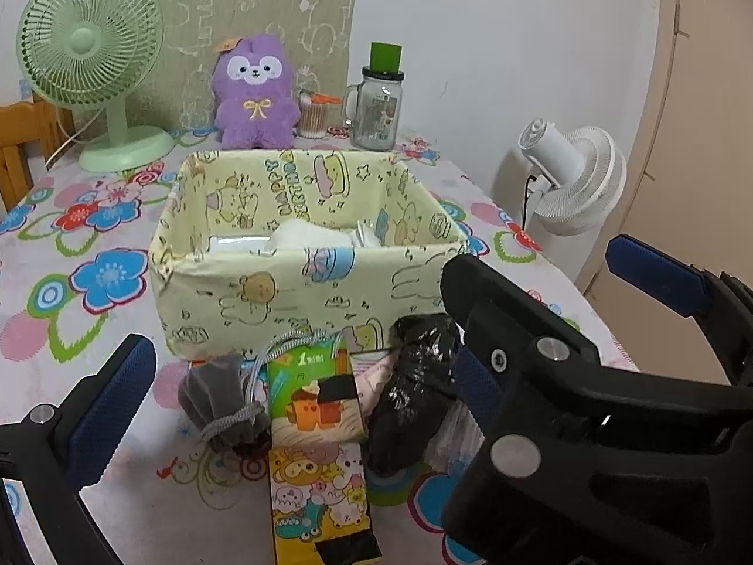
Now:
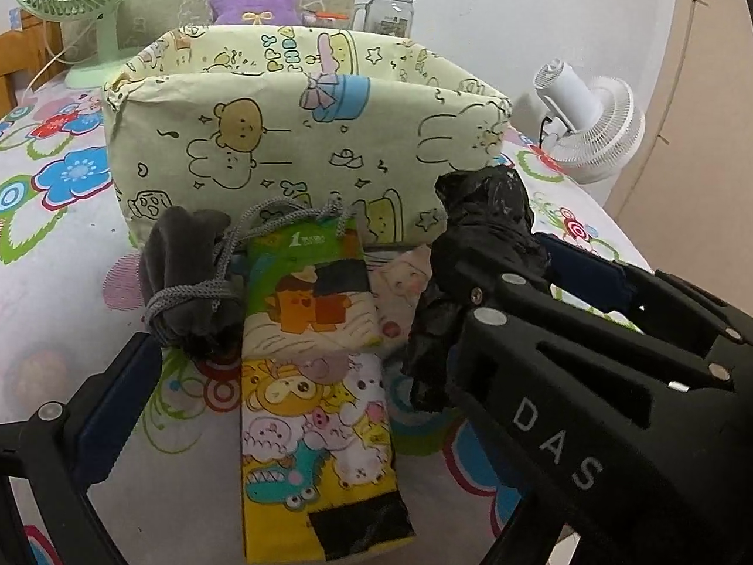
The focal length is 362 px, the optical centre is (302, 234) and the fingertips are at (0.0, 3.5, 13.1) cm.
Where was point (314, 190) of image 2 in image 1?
[314, 322]
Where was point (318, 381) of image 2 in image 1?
[319, 462]
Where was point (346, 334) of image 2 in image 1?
[342, 430]
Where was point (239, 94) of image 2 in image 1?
[258, 269]
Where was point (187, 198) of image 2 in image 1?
[219, 332]
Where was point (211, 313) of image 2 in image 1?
[252, 427]
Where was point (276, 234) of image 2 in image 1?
[288, 354]
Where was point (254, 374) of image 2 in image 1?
[277, 459]
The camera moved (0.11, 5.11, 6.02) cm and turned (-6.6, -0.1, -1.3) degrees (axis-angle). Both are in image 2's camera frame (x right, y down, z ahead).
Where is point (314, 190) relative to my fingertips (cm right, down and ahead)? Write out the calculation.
Match in image 1: (314, 322)
Lens distortion: small
Without the rotation = (314, 322) rotated by (6.6, 0.1, 1.3) degrees = (313, 279)
Parallax in y = 279 − 190 = 89 px
Pixels from centre = 279 − 234 = 45 px
Depth = (focal length × move down − pixels from centre × move ahead) ÷ parallax = (362 × 5.11 − 45 × 6.02) ÷ 89 = (1849.82 − 270.9) ÷ 89 = 1578.92 ÷ 89 = 17.7 cm
Right of the camera = (x − centre x) × depth ÷ focal length = (314 − 302) × 17.7 ÷ 362 = 0.6 cm
Down from the camera = (y − centre y) × depth ÷ focal length = (190 − 234) × 17.7 ÷ 362 = -2.2 cm
From the fingertips = (right, down, depth) − fingertips = (0.6, -2.2, 17.7) − (0.0, 3.5, 13.1) = (0.6, -5.7, 4.6) cm
Would the fingertips close on that exact spot? no
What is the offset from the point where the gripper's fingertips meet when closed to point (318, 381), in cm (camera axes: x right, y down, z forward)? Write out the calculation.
Match in image 1: (319, 462)
Lens distortion: too large to triangulate
Depth by eye ≈ 11.9 cm
Right of the camera ≈ 0.6 cm
Down from the camera ≈ 5.1 cm
From the fingertips = (right, down, depth) − fingertips = (0.6, 5.1, 11.9) − (0.0, 3.5, 13.1) = (0.6, 1.6, -1.2) cm
Would the fingertips close on that exact spot? maybe
